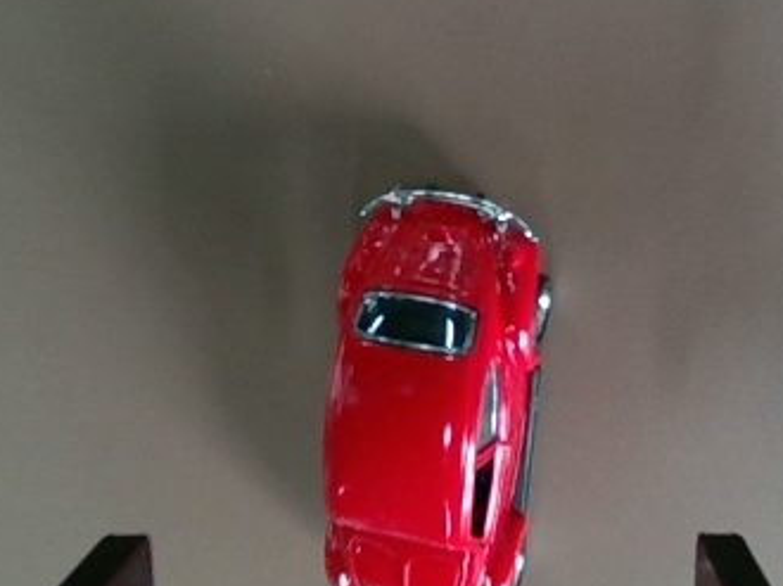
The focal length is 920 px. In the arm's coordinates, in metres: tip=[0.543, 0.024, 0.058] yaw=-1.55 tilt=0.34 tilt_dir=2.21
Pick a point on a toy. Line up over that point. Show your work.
Toy: pixel (442, 283)
Where the gripper would land: (472, 466)
Offset right in the picture ≈ -0.008 m
Offset up in the picture ≈ 0.035 m
Picture right, in the arm's axes = (cos(yaw), sin(yaw)) = (cos(-1.55), sin(-1.55)) = (0.021, -1.000)
Picture up, in the arm's axes = (-sin(yaw), cos(yaw)) = (1.000, 0.021)
Move = offset right · picture right + offset up · picture up = -0.008 · (0.021, -1.000) + 0.035 · (1.000, 0.021) = (0.035, 0.009) m
New position = tip + move = (0.543, 0.024) + (0.035, 0.009) = (0.578, 0.033) m
Length of the move = √(0.035² + 0.009²) = 0.036 m
Already lined up (within 0.02 m)? 0.036 ≥ 0.02, so no
